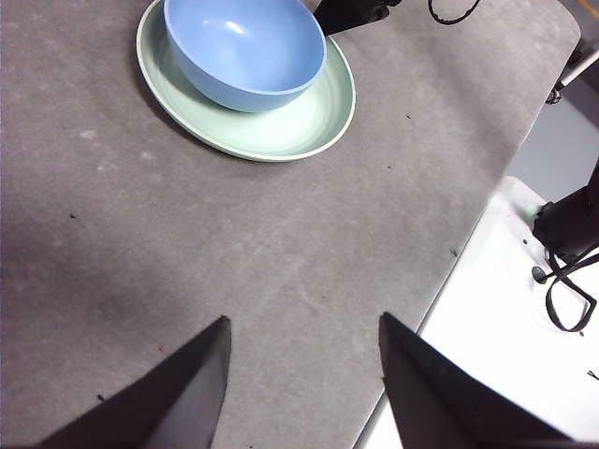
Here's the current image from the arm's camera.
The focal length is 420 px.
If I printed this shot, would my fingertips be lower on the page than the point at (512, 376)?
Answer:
no
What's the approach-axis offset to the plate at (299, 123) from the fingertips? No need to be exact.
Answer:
approx. 31 centimetres
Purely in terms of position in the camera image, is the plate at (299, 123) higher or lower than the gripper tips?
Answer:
higher
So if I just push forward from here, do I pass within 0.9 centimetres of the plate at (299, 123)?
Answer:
no
